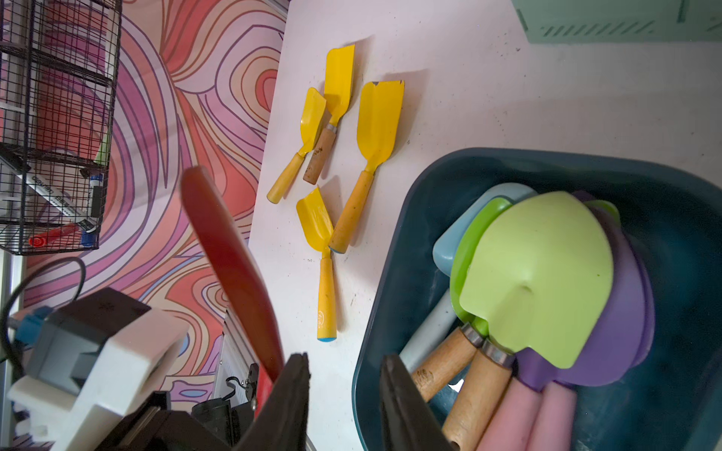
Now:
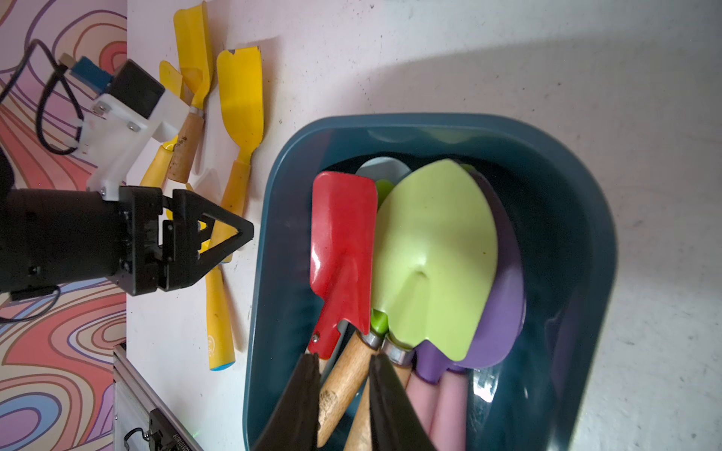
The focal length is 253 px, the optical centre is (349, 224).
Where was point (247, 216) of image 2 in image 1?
[366, 217]
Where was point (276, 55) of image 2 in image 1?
[413, 87]
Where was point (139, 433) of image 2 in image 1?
[235, 381]
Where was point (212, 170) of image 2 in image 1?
[336, 176]
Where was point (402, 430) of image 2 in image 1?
on the gripper
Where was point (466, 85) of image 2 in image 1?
[618, 124]
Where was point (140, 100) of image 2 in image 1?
moved
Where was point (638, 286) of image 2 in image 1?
out of view
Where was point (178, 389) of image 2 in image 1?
hidden
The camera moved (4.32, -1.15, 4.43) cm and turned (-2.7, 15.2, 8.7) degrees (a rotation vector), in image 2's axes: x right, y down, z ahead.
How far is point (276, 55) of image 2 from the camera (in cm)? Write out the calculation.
Match in image 1: (413, 87)
Lens distortion: small, but non-square pixels can throw off triangulation
Depth by eye ~ 24.9 cm
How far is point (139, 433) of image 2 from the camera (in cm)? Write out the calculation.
Match in image 1: (235, 381)
Lens distortion: small, but non-square pixels can throw off triangulation
Depth by eye ~ 43.5 cm
